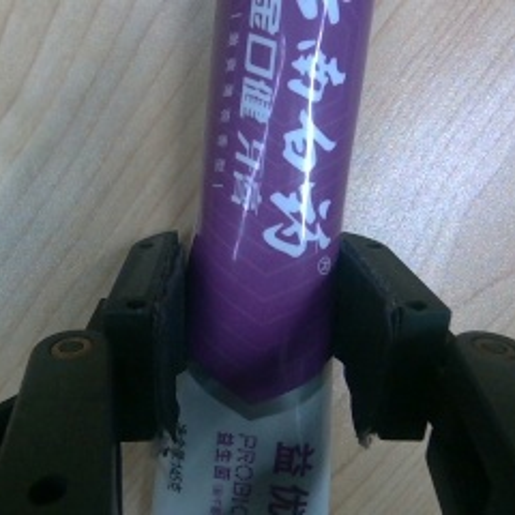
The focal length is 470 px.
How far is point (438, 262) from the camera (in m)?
0.110
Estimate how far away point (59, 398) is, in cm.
6.1
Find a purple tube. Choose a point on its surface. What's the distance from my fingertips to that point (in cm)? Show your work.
Where the fingertips would meet: at (252, 288), depth: about 11.4 cm
Purple tube: at (290, 54), depth: about 7.1 cm
Forward = object depth - fingertip depth = 7.1 - 11.4 = -4.3 cm
Right of the fingertips: about 0.2 cm
Down from the fingertips: about -3.9 cm
Total distance = sqrt(forward^2 + right^2 + down^2) = sqrt((-4.3)^2 + 0.2^2 + (-3.9)^2) = 5.8 cm
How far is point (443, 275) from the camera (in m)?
0.110
